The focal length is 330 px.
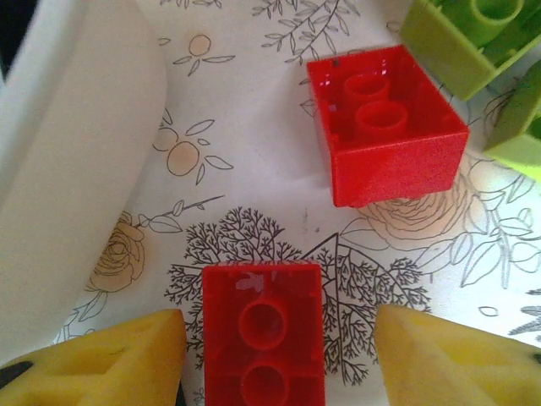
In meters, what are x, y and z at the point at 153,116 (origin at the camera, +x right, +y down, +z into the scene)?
(-0.039, -0.028, 0.106)

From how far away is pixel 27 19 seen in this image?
9.7 centimetres

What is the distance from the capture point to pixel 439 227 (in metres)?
0.105

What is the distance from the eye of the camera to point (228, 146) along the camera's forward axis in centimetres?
11.5

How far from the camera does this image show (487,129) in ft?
0.350

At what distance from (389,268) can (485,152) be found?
0.048 meters

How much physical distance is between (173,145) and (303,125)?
4.6 cm

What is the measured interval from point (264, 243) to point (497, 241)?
0.244ft

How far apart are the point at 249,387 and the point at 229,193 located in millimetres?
60

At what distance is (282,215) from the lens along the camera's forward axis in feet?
0.365

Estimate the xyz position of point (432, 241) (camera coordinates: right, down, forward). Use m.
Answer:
(0.051, 0.012, 0.105)

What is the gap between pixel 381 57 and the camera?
0.102 m

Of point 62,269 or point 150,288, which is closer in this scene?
point 62,269

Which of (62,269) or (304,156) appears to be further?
(304,156)

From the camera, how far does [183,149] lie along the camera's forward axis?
0.117 metres

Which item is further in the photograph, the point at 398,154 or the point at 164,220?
the point at 164,220

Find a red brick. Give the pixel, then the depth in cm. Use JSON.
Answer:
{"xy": [262, 313], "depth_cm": 9.0}

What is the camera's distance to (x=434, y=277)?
10.4 centimetres
